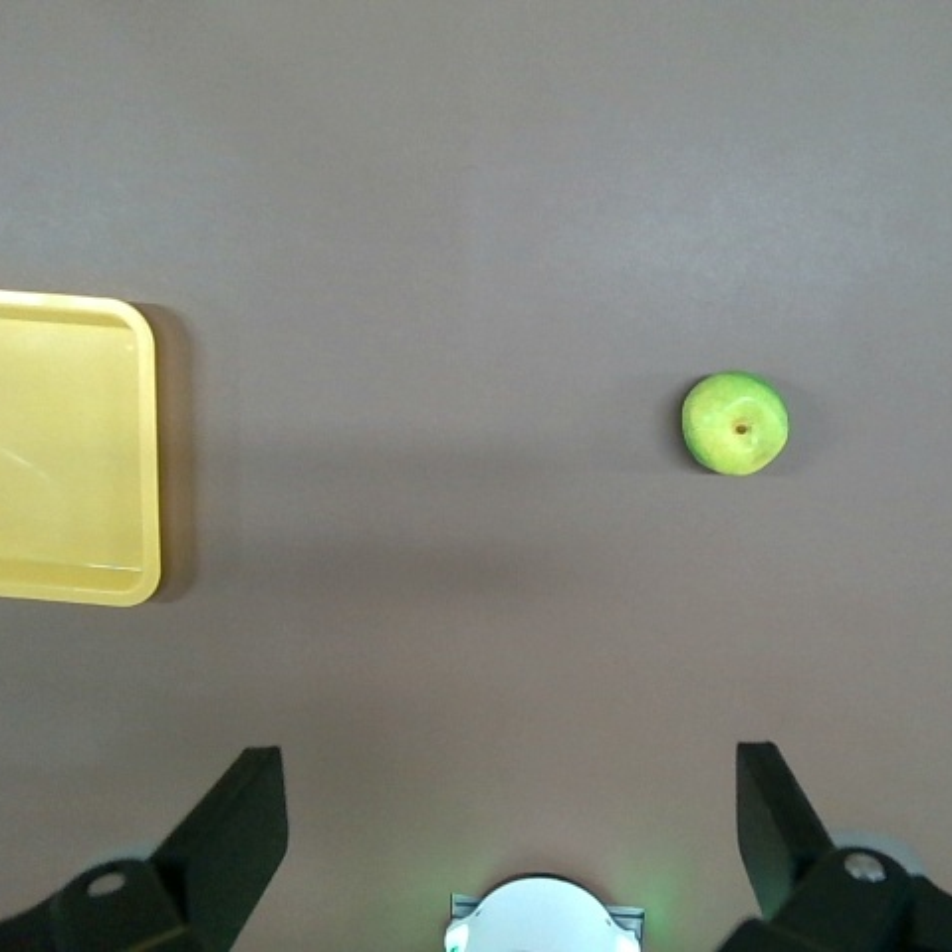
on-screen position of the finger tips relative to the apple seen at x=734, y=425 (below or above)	Below
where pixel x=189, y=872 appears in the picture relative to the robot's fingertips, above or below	Below
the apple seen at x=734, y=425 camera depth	57.9 cm
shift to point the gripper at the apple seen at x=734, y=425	Right 14.5 cm / up 5.2 cm
